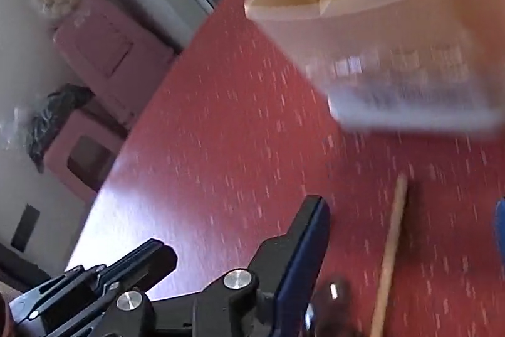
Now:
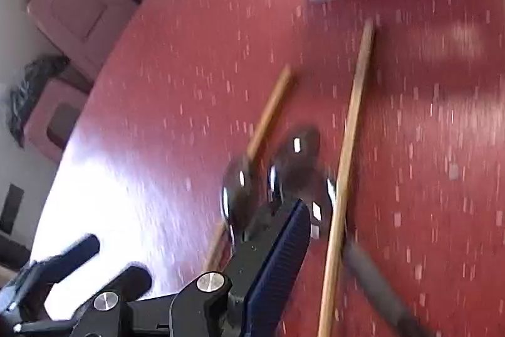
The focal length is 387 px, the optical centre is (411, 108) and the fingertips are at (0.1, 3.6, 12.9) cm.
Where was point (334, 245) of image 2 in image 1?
out of view
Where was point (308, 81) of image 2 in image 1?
[340, 229]
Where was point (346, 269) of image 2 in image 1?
out of view
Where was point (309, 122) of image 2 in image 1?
[342, 275]
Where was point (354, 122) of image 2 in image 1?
[386, 289]
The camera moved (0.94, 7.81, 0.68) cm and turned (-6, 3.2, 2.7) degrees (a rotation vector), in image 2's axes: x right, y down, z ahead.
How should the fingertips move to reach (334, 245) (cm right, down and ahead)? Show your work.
Same point in image 1: out of view, so can't triangulate
Depth: about 18.1 cm
Right of the camera: about -3.8 cm
Down from the camera: about 6.8 cm
From the fingertips = (right, down, depth) - fingertips = (-3.8, 6.8, 18.1) - (0.1, 3.6, 12.9) = (-3.9, 3.2, 5.2) cm
Between the fingers? no
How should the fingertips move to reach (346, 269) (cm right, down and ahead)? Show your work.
Same point in image 1: out of view, so can't triangulate
Depth: about 18.2 cm
Right of the camera: about -3.3 cm
Down from the camera: about 8.1 cm
From the fingertips = (right, down, depth) - fingertips = (-3.3, 8.1, 18.2) - (0.1, 3.6, 12.9) = (-3.4, 4.5, 5.3) cm
Between the fingers? no
